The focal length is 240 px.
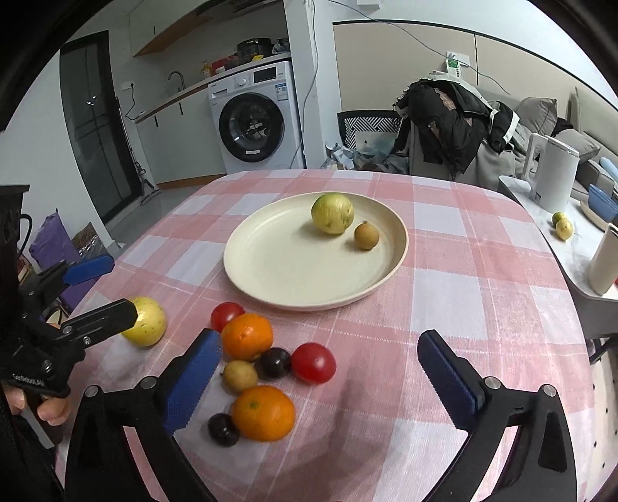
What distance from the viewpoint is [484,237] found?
0.734 feet

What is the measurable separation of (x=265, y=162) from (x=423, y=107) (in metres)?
0.920

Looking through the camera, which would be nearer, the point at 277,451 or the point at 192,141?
the point at 277,451

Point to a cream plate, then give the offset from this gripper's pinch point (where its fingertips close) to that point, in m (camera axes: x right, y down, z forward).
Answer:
(270, 286), offset (-0.042, -0.020, 0.069)

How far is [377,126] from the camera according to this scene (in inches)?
51.23

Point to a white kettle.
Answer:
(554,172)

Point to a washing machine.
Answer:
(255,120)

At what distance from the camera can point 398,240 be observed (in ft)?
0.693

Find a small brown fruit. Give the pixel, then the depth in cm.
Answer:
[366,236], 21.5 cm

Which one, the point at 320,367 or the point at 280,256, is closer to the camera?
the point at 320,367

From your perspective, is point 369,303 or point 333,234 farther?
point 333,234

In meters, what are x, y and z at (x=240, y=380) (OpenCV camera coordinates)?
(-0.048, 0.069, 0.127)

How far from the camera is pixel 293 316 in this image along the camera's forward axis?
6.97 inches

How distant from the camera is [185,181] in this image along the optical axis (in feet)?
5.248

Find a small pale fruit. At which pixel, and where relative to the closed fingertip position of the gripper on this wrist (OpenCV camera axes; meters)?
(240,375), offset (-0.049, 0.030, -0.001)

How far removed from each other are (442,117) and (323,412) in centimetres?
100.1

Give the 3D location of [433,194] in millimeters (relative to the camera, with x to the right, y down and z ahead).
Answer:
(165, -105, 303)

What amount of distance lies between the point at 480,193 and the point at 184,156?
1.852 m

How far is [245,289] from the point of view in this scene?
0.578 feet

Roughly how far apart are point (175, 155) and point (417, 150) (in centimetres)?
168.8

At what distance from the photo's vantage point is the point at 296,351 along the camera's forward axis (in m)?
0.135

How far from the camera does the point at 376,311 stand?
17.1 cm

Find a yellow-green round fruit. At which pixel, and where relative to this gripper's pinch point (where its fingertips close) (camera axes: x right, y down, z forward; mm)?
[332, 213], offset (12, -89, 98)
